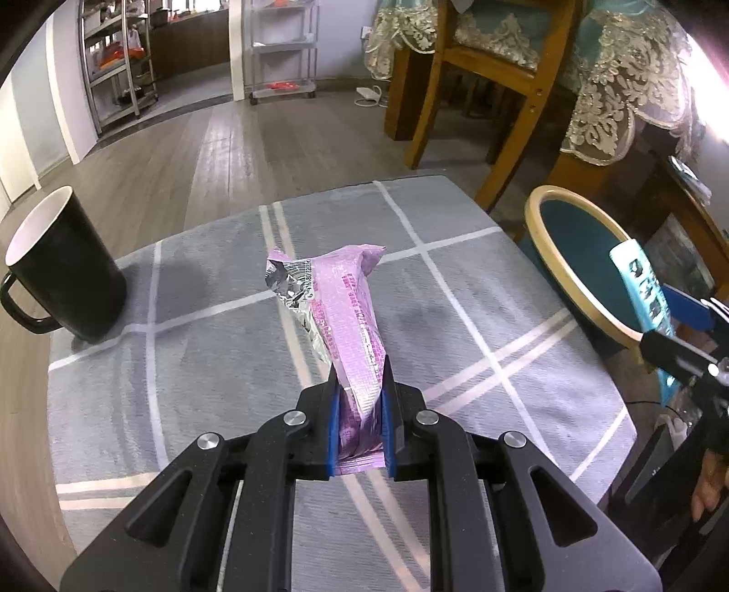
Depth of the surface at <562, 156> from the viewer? 362 mm
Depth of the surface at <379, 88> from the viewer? 1197 mm
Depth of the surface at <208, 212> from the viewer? 598 mm
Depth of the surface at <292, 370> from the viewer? 180 mm
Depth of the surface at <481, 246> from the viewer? 262 mm
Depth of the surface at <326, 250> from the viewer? 240 mm
